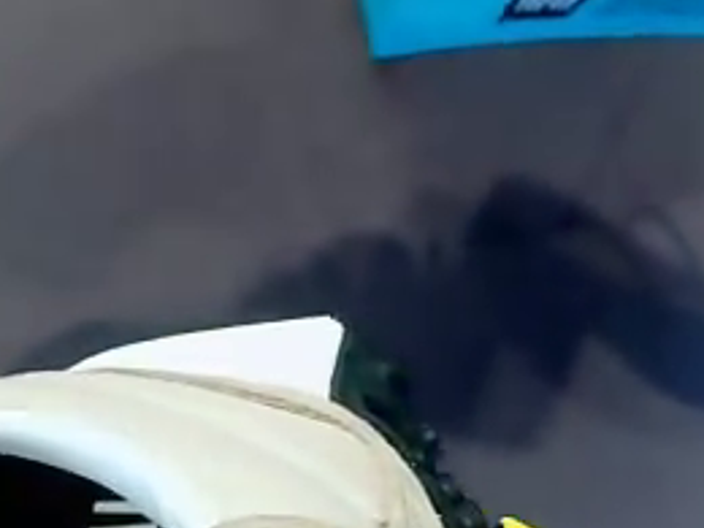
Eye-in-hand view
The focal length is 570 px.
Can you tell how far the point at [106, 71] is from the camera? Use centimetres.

36.6 cm.

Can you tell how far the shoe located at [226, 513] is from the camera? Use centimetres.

6.9 cm.

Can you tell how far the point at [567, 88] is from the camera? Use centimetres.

39.7 cm.

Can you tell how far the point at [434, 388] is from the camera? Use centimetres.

37.3 cm.

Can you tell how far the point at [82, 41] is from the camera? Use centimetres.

36.6 cm.

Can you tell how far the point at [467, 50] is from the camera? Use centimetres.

39.1 cm.

